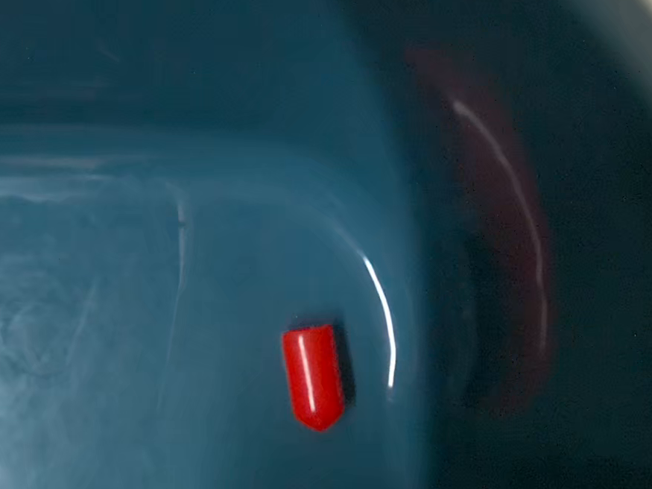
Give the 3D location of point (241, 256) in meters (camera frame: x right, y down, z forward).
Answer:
(-0.017, 0.002, 0.101)

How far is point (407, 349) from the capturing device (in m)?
0.109

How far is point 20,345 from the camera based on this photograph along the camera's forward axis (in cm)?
9.2

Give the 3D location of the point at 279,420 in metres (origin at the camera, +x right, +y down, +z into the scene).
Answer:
(-0.010, 0.035, 0.103)

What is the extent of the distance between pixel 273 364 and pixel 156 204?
1.50 inches

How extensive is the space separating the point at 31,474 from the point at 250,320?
5.0 centimetres

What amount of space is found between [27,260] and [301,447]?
0.209 feet

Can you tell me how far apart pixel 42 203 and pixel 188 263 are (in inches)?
1.10

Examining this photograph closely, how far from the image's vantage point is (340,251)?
106mm

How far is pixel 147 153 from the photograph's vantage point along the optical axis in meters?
0.095

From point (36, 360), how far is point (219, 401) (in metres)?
0.035

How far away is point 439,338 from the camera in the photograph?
106 mm

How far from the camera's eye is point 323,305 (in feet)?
0.347

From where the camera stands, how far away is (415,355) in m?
0.109

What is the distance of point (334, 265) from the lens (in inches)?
4.18

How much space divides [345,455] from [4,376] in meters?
0.069

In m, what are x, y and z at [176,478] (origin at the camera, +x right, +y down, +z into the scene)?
(-0.030, 0.044, 0.097)

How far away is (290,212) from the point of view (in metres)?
0.103
